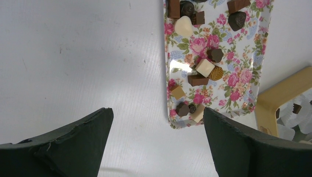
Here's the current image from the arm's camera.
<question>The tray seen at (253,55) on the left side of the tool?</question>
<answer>No.</answer>
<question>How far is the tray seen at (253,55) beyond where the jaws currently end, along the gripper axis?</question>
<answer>Approx. 19 centimeters.</answer>
